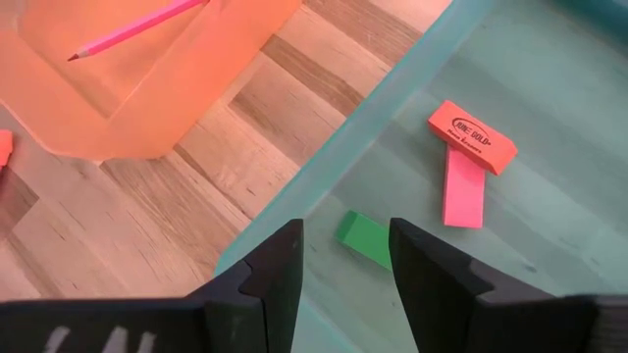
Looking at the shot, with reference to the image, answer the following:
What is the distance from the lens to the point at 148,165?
0.216 metres

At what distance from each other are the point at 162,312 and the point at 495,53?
22.8 centimetres

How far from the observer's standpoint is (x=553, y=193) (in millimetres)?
186

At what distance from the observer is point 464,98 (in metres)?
0.198

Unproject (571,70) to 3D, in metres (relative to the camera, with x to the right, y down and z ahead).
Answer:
(0.153, -0.066, 0.192)

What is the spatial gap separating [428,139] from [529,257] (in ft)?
0.295

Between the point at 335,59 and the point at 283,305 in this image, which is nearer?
the point at 283,305

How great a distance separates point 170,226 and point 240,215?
49 millimetres

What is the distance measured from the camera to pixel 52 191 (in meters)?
0.221

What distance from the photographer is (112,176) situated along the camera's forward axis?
21.7 cm

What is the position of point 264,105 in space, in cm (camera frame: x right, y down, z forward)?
(-3.7, -4.8, 21.2)

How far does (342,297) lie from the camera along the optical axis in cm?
19.1

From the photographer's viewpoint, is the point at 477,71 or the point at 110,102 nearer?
the point at 477,71

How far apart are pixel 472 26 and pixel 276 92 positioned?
13.4 centimetres

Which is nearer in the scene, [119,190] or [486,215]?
[486,215]

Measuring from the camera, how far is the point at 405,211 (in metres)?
0.194

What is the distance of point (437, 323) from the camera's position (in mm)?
73

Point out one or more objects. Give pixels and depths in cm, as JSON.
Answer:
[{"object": "green eraser", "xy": [365, 240], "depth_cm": 18.7}, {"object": "pink eraser", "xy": [462, 188], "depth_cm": 18.4}, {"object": "red eraser", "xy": [474, 137], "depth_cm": 18.2}]
